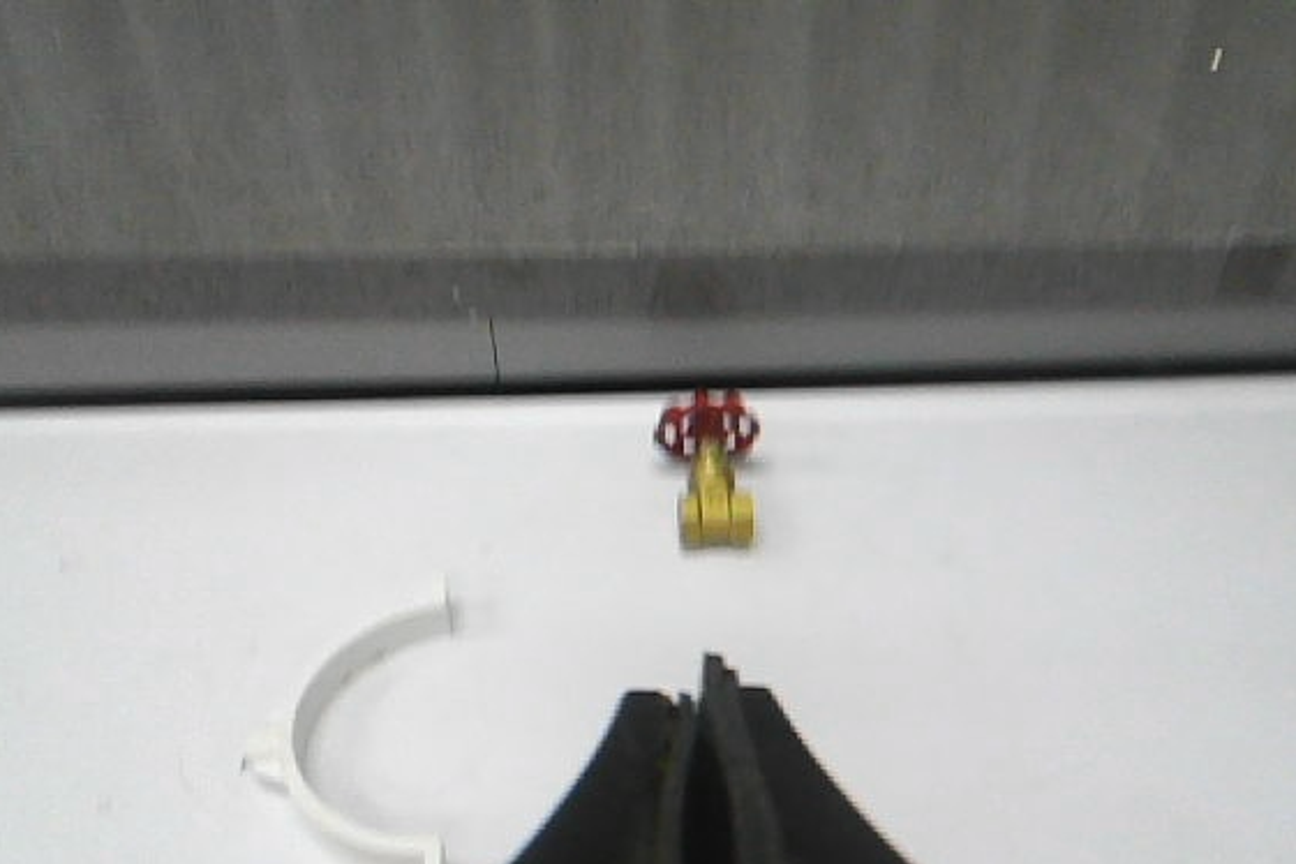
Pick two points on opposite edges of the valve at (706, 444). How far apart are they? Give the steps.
Real span: about 7.6 cm
Edges: (706, 389), (706, 546)
Span in the image = 546 - 389 = 157 px
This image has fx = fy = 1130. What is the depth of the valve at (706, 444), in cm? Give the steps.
Distance from the camera = focal length * real span / span in the image = 1130 * 7.6 / 157 = 54.7 cm
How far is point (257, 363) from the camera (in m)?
0.598
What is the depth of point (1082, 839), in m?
0.417
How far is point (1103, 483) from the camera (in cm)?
56.5
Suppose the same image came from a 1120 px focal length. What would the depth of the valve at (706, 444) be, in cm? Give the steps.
Distance from the camera = focal length * real span / span in the image = 1120 * 7.6 / 157 = 54.2 cm
